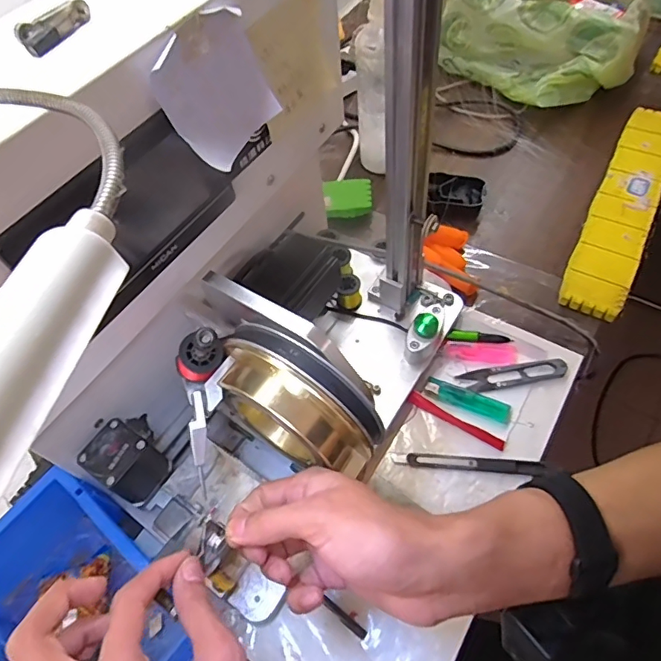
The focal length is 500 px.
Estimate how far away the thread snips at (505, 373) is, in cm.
48.6
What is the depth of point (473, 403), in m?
0.47
